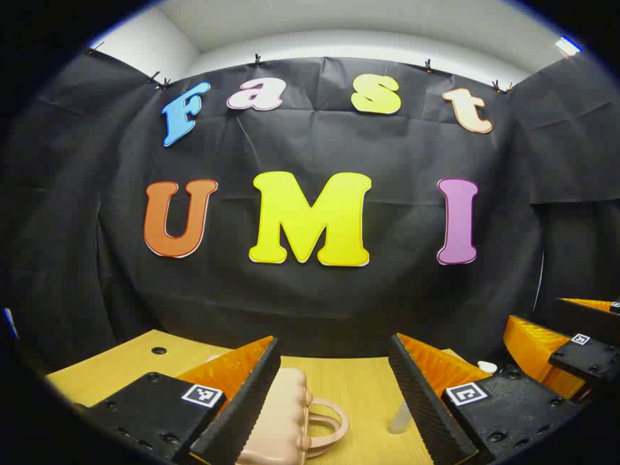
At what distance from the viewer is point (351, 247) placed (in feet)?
1.88

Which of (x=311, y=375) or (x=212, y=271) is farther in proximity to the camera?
(x=212, y=271)

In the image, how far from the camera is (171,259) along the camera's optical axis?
0.62 metres

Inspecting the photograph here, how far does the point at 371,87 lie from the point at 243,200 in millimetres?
614

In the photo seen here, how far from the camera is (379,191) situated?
58.0cm

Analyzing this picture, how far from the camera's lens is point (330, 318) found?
0.56 metres

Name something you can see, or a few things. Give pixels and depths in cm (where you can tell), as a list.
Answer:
- small beige suitcase (284, 424)
- pale bottle (400, 417)
- black cloth wall (327, 281): 57.1 cm
- wooden table (356, 388): 40.5 cm

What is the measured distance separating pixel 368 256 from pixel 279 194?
304mm

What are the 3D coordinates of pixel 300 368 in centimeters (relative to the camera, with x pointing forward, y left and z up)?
(50.1, 3.8, -40.7)

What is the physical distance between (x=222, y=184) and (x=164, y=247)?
301 millimetres

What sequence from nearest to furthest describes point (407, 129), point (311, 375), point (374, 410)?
point (374, 410)
point (311, 375)
point (407, 129)

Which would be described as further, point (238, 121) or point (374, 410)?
point (238, 121)

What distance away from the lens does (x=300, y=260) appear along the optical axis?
582mm

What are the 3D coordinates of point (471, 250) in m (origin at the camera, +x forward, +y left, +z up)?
(0.533, -0.463, -0.054)

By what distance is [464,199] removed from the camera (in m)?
0.55

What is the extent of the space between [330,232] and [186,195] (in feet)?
1.54

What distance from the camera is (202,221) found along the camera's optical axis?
0.62 metres

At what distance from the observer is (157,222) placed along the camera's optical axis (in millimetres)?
639
